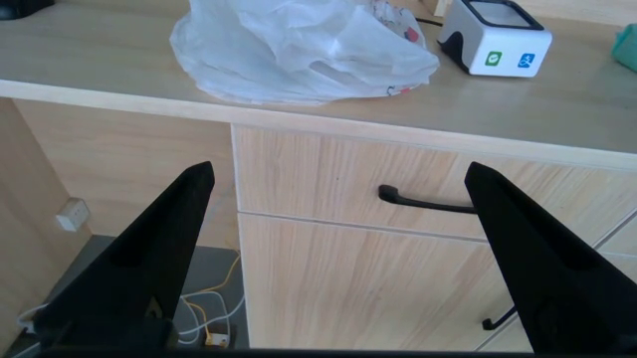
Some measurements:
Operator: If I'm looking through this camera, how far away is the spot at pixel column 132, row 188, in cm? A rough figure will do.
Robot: 106 cm
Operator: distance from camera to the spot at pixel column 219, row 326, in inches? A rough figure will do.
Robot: 43 in
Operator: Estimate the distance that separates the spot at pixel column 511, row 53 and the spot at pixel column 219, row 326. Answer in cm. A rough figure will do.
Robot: 111 cm
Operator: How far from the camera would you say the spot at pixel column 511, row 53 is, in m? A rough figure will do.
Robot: 0.39 m
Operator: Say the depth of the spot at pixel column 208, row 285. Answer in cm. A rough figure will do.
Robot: 118 cm
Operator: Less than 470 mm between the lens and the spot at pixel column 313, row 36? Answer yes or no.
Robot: yes
